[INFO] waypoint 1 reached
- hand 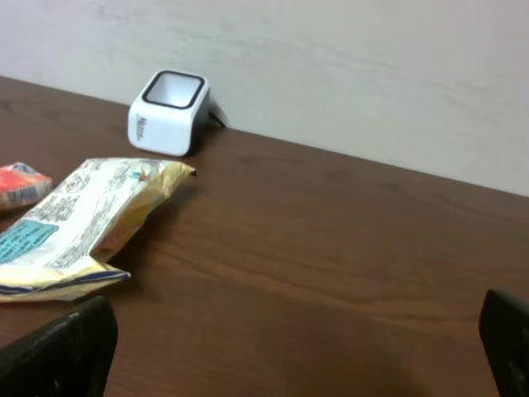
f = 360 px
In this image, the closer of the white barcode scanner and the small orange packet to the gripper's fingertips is the small orange packet.
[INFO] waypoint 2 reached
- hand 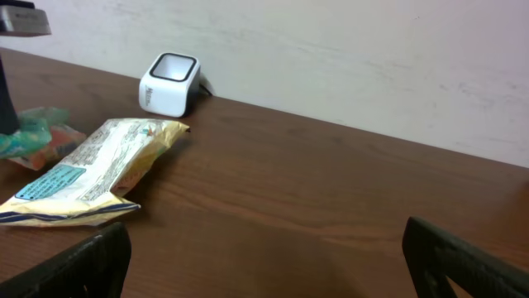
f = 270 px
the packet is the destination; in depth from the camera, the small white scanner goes closer
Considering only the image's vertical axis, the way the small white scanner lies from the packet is up.
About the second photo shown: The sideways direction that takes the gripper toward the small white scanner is left.
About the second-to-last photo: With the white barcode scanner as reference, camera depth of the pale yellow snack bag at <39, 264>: closer.
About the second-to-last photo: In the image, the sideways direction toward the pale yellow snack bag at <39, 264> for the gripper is left.
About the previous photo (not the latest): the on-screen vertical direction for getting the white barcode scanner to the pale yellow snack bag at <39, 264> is down
